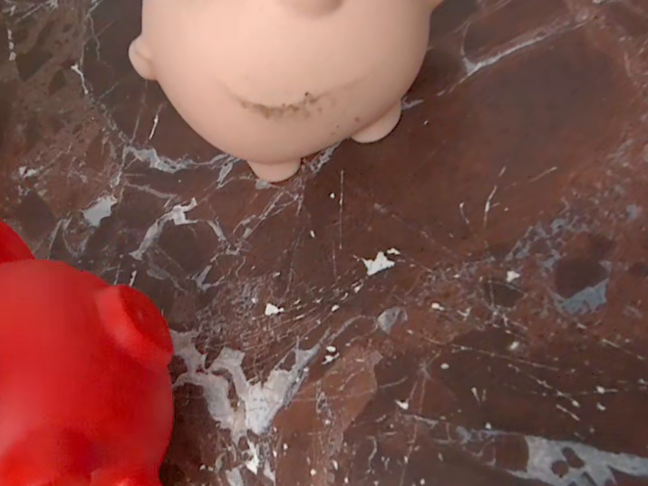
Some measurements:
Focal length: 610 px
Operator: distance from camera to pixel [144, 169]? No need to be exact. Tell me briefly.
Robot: Roughly 32 cm.
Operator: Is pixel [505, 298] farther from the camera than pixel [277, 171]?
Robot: No.
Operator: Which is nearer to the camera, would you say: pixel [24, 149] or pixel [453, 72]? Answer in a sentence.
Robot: Pretty sure it's pixel [453, 72].
